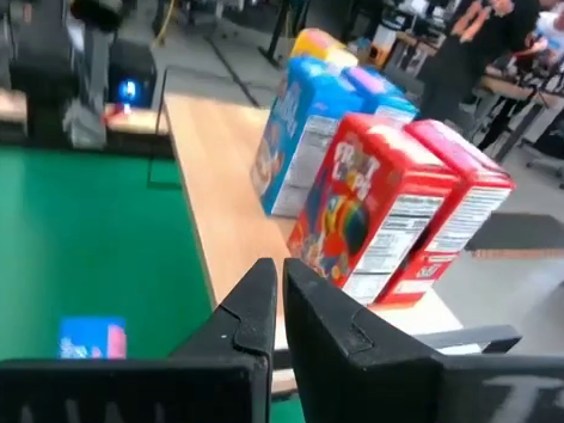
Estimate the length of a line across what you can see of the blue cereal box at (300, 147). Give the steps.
Physical size: about 13.3 cm
Opposite edges: (276, 215), (331, 65)
Size in the image = sqrt((331 - 276)^2 + (215 - 65)^2) = 160 px
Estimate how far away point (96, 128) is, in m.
0.611
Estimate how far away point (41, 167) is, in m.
0.547
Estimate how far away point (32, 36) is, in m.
0.491
